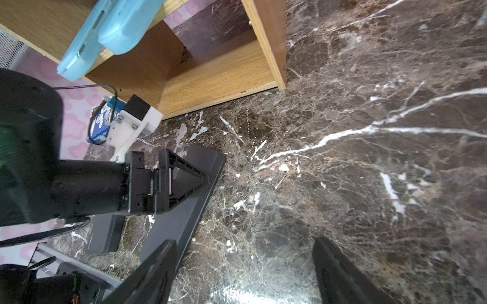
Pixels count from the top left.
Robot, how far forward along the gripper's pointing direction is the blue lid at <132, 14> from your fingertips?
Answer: 0.140 metres
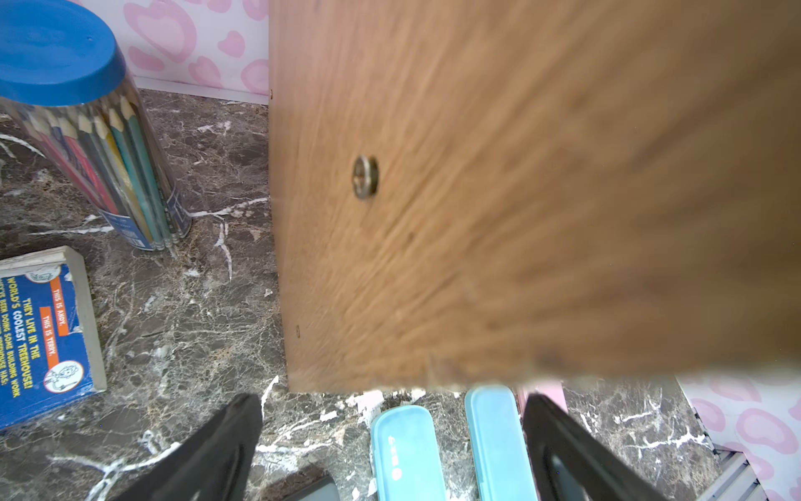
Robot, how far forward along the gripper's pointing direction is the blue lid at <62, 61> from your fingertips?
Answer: 0.120 metres
